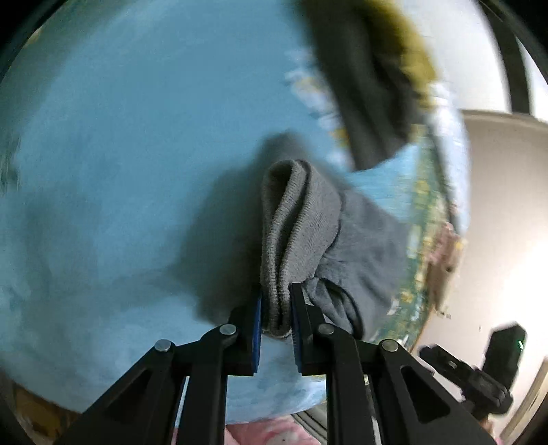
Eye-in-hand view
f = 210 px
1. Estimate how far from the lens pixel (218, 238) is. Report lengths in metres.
0.176 m.
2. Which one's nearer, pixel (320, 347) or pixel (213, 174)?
Pixel (320, 347).
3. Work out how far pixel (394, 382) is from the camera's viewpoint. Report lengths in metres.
0.047 m.
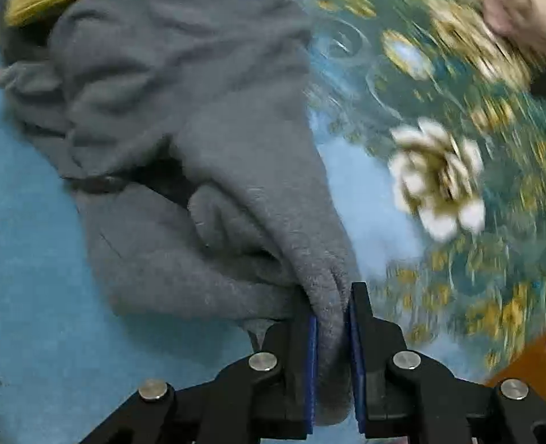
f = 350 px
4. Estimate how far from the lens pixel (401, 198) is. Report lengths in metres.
0.405 m.
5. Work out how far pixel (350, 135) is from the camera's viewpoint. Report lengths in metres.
0.405 m.
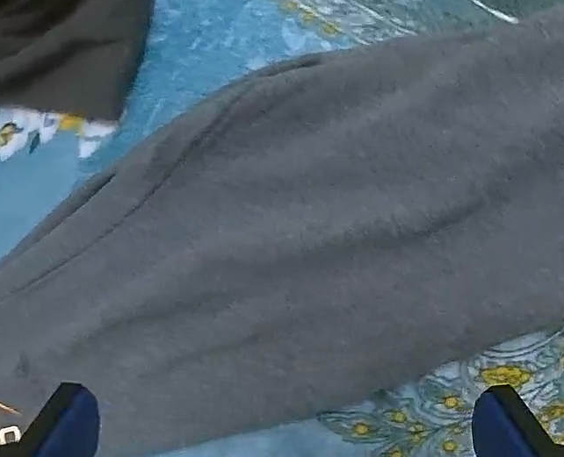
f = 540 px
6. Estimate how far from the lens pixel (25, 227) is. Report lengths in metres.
0.415 m.
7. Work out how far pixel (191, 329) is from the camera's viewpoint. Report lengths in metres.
0.356 m.
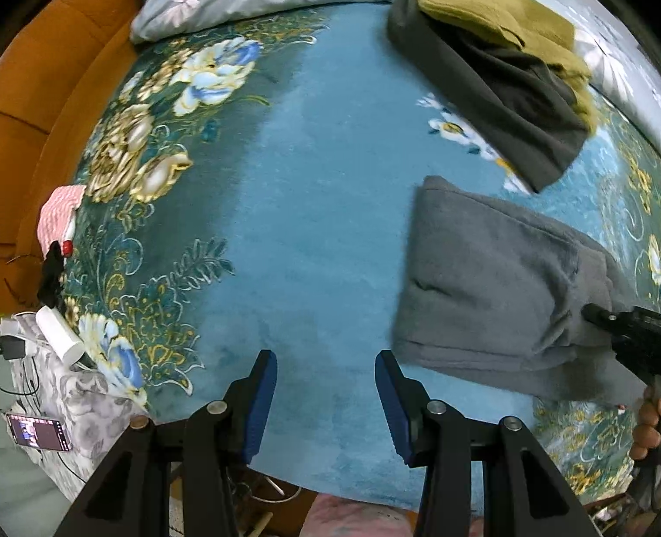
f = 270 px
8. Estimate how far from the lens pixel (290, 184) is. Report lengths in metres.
0.306 m.
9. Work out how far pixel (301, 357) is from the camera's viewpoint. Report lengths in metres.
0.283 m.
